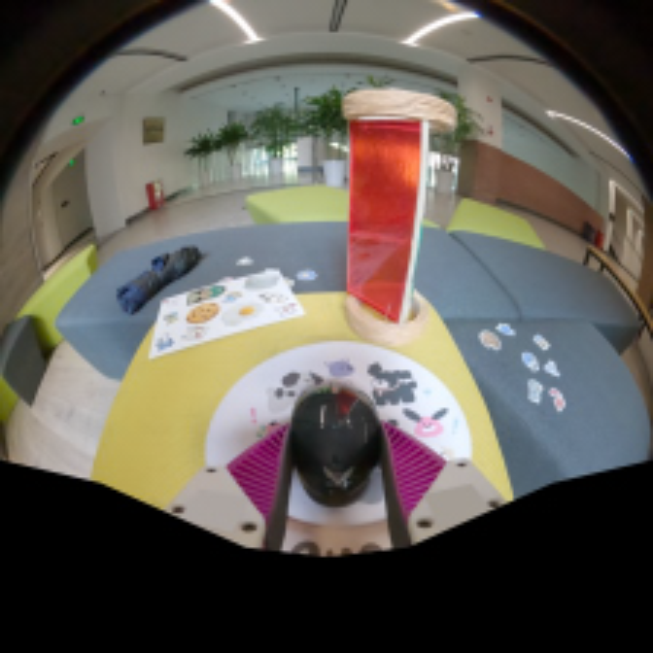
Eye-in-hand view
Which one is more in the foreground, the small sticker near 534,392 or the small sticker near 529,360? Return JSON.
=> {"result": "small sticker near 534,392"}
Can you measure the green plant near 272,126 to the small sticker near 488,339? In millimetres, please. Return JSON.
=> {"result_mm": 6280}
